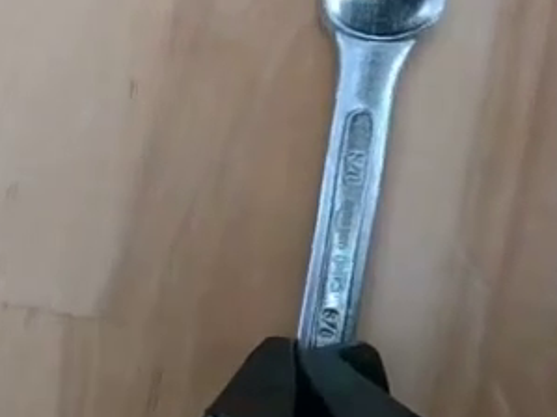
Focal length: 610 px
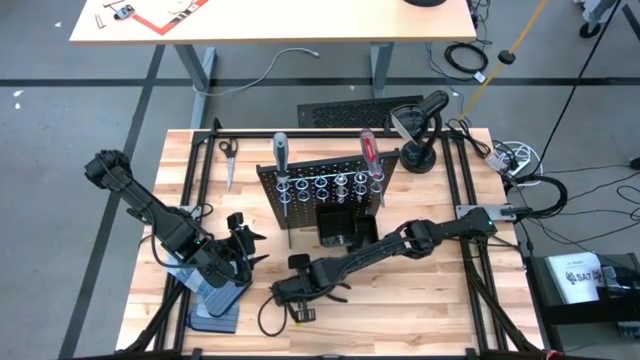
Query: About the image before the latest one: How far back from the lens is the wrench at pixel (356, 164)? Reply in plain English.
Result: Close to 102 mm.
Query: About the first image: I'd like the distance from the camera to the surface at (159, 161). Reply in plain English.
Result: I'd estimate 100 mm.
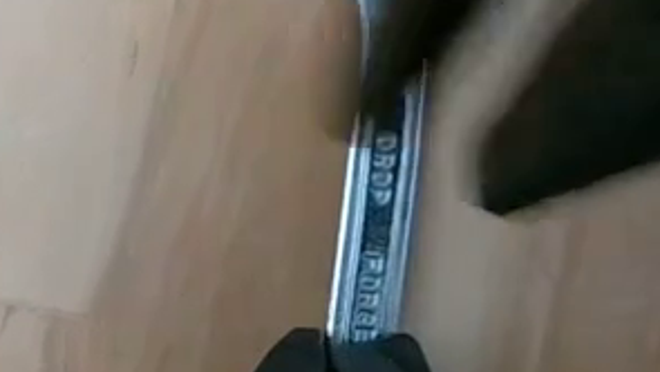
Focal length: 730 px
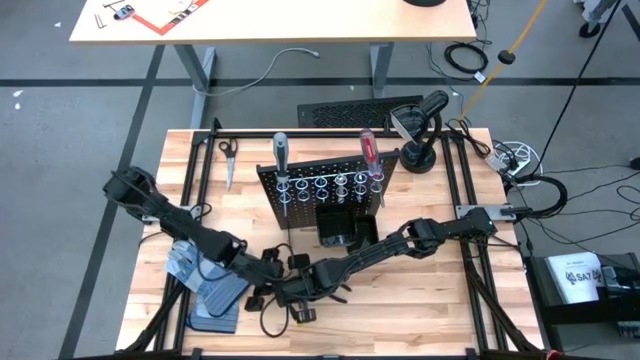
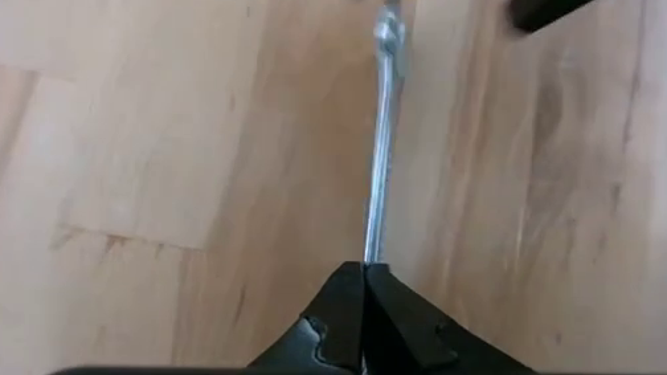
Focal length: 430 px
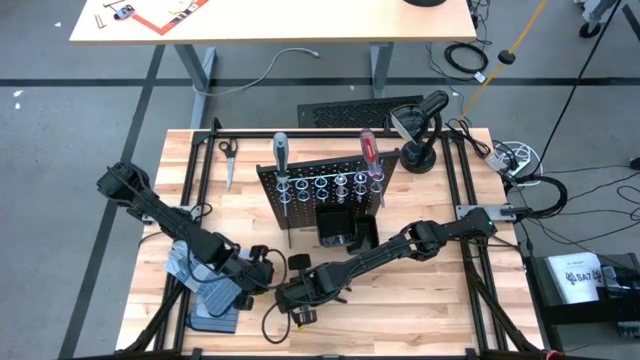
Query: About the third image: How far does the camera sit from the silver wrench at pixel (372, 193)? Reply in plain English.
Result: The depth is 110 mm.
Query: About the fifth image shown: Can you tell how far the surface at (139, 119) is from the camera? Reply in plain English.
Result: The depth is 117 mm.
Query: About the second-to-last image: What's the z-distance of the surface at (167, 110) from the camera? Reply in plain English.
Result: Looks like 118 mm.
